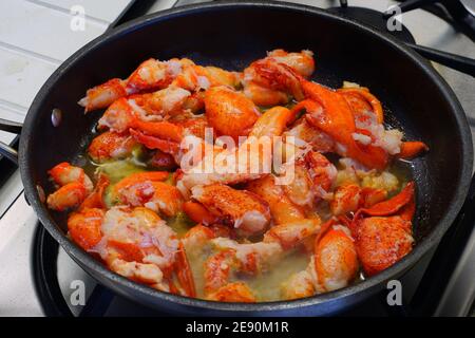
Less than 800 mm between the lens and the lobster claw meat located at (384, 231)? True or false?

true

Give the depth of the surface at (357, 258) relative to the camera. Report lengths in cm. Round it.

approximately 50 cm

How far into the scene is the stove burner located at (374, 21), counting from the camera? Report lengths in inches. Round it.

approximately 25 in

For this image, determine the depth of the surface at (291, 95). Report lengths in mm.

approximately 587 mm

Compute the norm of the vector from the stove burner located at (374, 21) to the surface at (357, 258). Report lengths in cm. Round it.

approximately 23 cm

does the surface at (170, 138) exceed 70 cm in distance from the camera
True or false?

false

